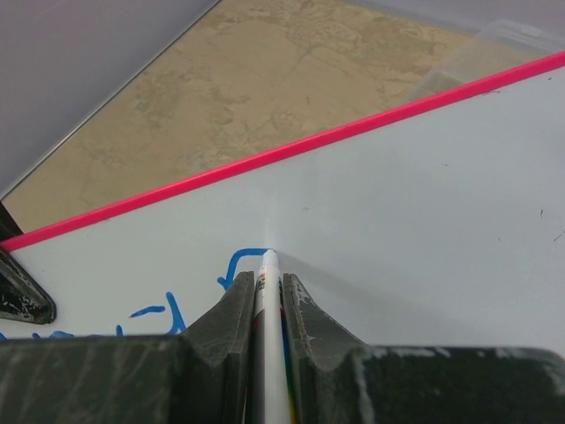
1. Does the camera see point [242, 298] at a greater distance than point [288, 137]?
No
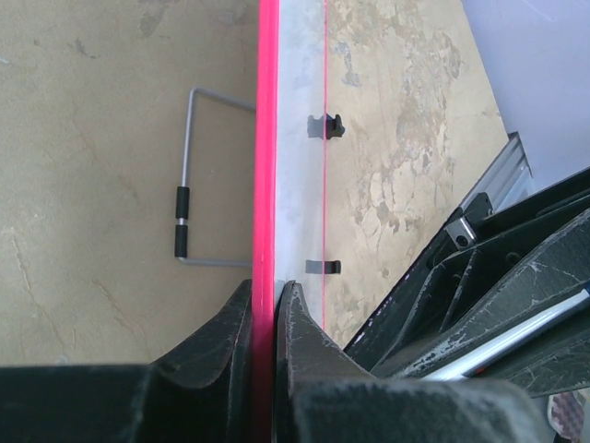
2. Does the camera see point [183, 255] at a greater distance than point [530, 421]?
Yes
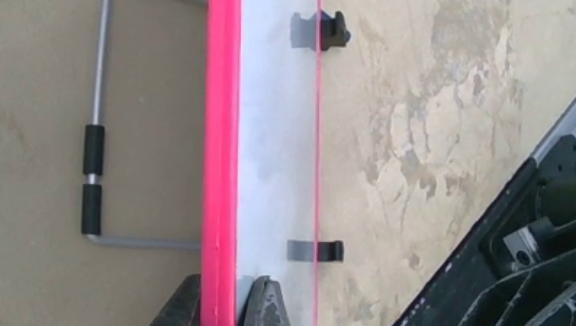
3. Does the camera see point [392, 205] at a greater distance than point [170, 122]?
Yes
